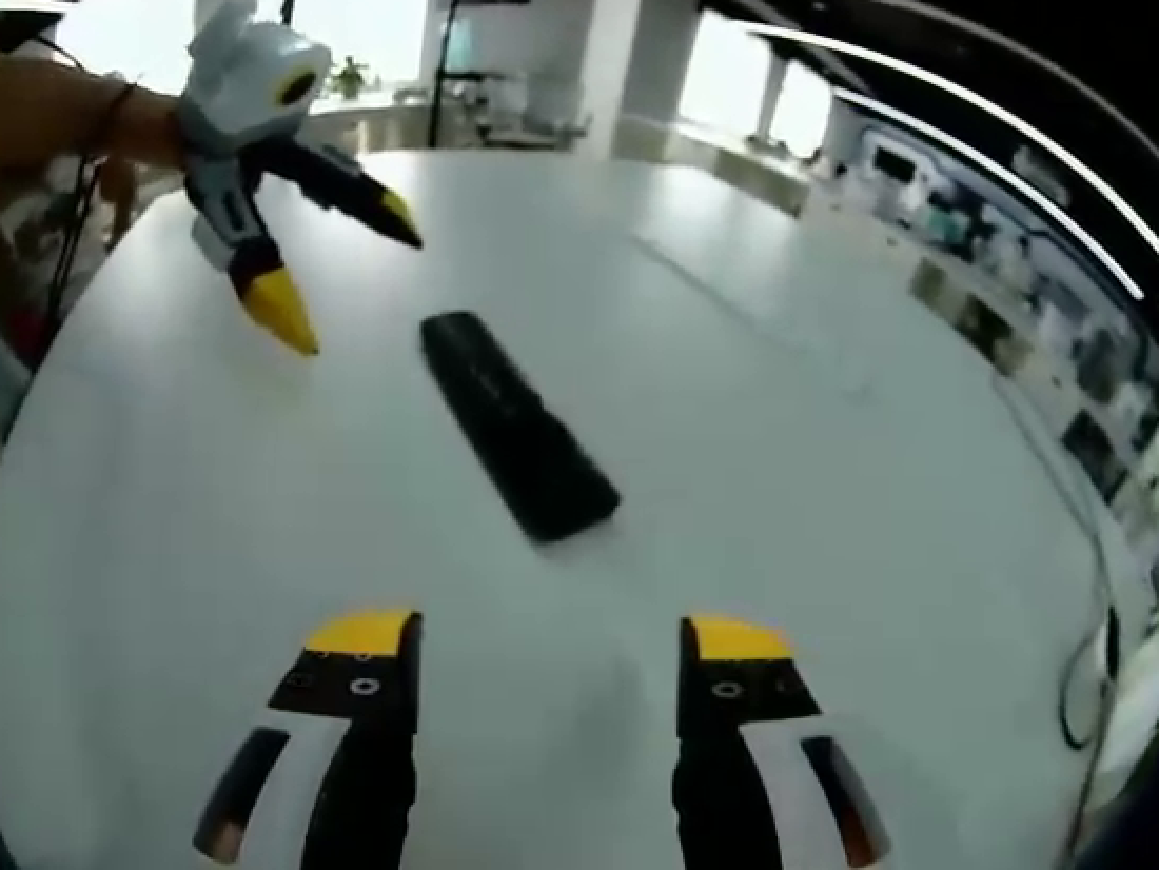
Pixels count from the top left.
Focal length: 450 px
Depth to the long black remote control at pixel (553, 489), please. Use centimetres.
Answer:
approx. 17 cm
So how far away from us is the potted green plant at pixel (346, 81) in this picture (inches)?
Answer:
approx. 82 in
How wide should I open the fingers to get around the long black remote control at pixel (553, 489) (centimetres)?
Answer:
approx. 4 cm
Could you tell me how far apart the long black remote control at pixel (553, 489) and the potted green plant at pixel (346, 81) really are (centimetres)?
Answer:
approx. 307 cm
